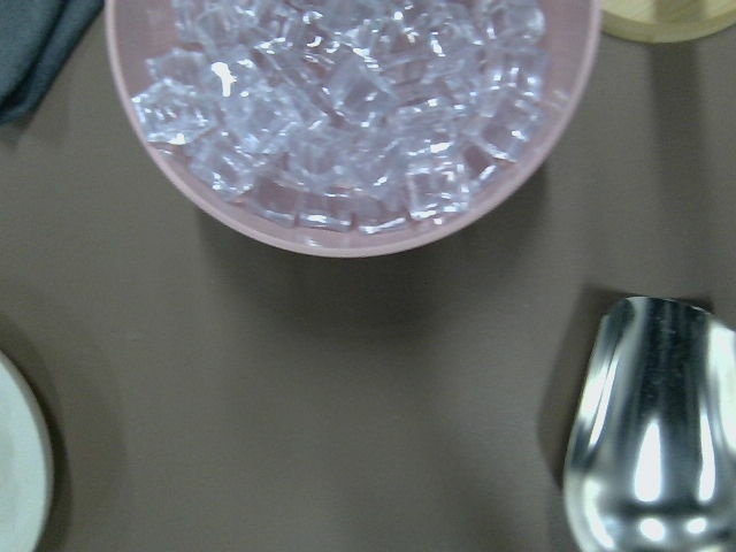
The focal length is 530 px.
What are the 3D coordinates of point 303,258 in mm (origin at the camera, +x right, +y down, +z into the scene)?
(-40, -10, 318)

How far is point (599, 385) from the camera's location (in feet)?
0.928

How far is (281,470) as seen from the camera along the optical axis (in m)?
0.325

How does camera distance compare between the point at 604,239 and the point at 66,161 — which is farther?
the point at 66,161

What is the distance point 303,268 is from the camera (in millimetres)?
318

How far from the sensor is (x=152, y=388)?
0.333 meters

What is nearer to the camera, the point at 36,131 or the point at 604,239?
the point at 604,239

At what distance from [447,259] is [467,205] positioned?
0.078 metres

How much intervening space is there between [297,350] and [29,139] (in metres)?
0.217

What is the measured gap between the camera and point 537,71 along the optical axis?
23.6 cm

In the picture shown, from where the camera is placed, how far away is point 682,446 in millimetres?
270

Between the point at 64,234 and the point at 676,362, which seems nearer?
the point at 676,362

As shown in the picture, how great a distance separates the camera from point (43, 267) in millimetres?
338

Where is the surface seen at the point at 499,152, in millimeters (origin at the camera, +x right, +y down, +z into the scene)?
(58, -54, 237)

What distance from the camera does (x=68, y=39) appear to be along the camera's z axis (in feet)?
1.083

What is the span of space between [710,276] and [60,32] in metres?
0.411

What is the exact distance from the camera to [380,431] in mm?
316

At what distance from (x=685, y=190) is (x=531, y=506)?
0.198 meters

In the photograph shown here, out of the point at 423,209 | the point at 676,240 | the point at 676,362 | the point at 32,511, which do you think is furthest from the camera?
the point at 32,511

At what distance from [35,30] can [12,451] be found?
265 mm

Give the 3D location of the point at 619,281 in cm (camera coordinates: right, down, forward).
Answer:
(13.9, 0.4, 29.7)

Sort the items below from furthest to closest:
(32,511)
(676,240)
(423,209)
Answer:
1. (32,511)
2. (676,240)
3. (423,209)

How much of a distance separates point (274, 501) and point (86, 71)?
291 millimetres
